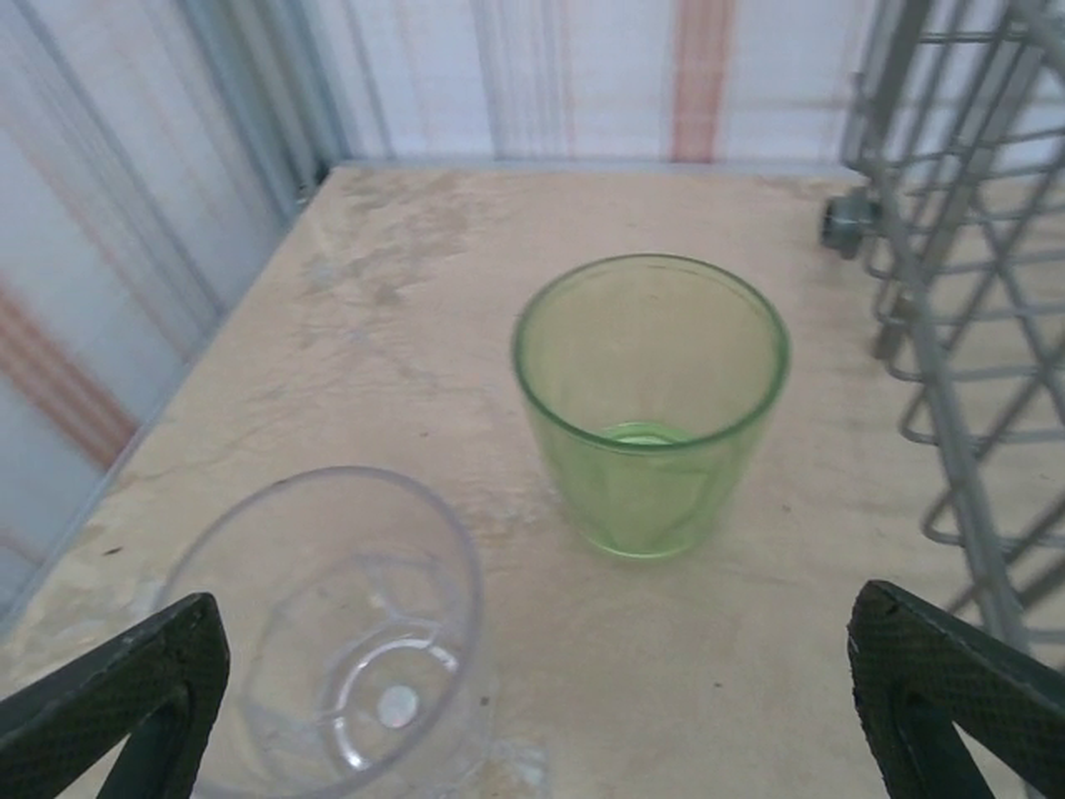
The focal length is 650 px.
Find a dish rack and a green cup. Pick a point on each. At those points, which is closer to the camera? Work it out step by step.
Dish rack: at (949, 287), depth ≈ 32.1 cm
Green cup: at (653, 357), depth ≈ 25.6 cm
Depths: 25.6 < 32.1
Closer: green cup
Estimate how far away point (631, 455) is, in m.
0.176
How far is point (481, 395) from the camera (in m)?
0.313
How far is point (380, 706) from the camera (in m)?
0.225
